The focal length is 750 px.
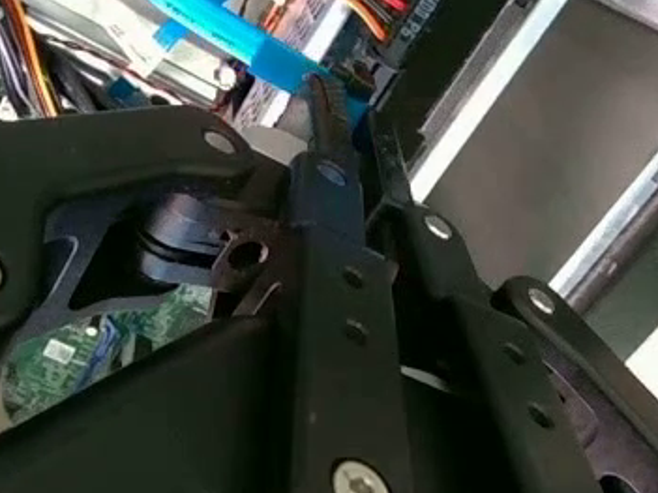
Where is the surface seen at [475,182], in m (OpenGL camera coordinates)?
(0.056, 0.025, -0.291)

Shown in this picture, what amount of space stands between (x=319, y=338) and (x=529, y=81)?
8.91 inches

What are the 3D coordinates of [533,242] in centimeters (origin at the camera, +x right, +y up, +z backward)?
(6.4, 0.2, -24.0)

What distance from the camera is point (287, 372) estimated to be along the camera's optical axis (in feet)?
0.260

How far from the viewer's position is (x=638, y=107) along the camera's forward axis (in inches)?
8.37

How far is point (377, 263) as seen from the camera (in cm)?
10.2

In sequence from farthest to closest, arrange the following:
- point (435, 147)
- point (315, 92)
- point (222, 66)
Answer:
point (222, 66) → point (435, 147) → point (315, 92)

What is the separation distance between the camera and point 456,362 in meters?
0.098

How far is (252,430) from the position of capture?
77mm

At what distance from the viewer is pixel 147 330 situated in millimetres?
351

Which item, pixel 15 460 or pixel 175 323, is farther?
pixel 175 323

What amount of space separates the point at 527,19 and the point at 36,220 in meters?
0.123

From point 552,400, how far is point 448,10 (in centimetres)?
9.9

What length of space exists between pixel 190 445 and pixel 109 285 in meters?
0.047

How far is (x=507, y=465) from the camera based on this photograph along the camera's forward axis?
81 mm

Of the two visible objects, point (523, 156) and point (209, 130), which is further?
point (523, 156)

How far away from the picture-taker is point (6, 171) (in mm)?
84

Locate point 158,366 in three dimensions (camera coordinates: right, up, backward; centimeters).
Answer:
(-1.8, -1.3, -7.8)

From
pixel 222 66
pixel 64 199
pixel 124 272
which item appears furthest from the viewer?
pixel 222 66

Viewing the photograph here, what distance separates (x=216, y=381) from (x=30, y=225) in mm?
26

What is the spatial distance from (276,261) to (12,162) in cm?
3.7

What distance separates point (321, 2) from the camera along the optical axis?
18.5 centimetres
